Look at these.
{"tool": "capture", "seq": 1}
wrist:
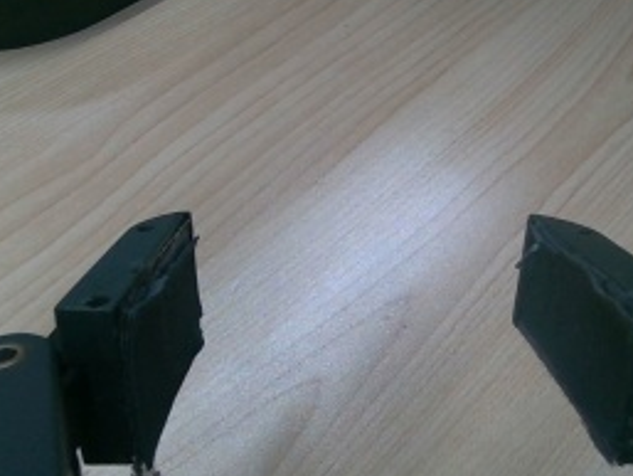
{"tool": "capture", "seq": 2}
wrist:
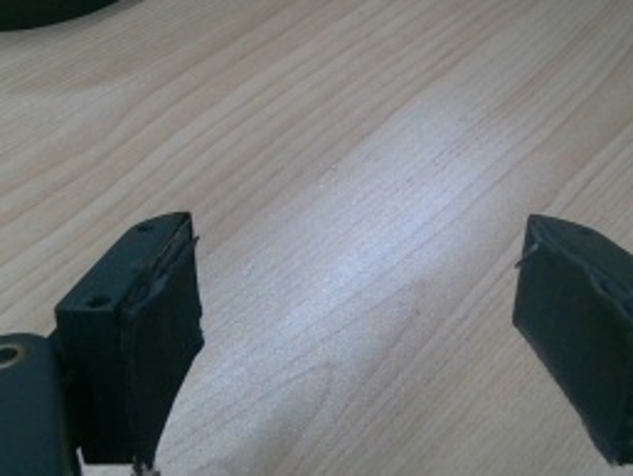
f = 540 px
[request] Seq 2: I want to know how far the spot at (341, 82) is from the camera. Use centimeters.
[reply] The spot at (341, 82) sits about 21.8 cm away.
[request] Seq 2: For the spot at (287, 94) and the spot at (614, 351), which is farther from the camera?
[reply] The spot at (287, 94), by depth.
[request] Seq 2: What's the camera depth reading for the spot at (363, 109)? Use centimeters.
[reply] Somewhere near 21.0 cm.
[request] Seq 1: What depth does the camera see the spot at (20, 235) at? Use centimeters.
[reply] About 18.9 cm from the camera.
